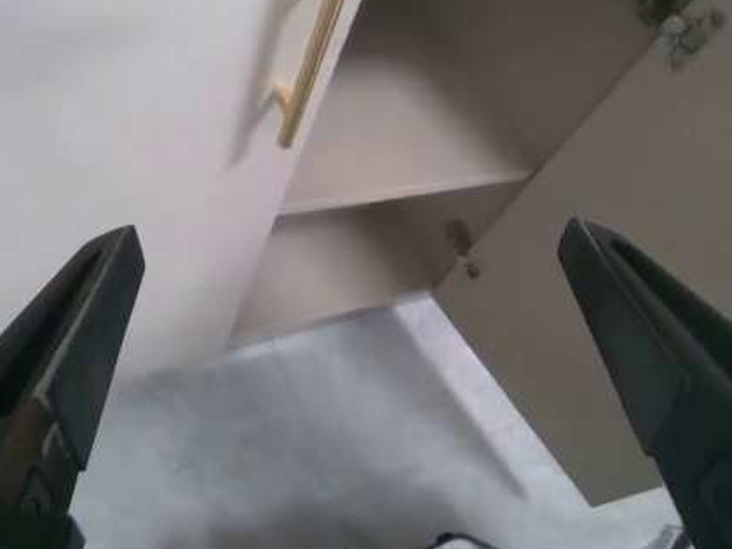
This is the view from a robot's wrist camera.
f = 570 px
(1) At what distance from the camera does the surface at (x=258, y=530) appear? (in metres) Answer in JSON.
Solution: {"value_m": 0.79}
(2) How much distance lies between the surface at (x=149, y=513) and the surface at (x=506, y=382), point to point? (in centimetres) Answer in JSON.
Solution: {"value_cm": 56}
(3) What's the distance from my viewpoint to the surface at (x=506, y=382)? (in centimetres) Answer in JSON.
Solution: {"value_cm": 92}
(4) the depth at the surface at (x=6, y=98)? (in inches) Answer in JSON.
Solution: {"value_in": 12}
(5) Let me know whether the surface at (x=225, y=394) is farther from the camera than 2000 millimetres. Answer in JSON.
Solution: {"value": false}
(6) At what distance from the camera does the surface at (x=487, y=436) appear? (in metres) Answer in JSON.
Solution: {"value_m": 1.02}
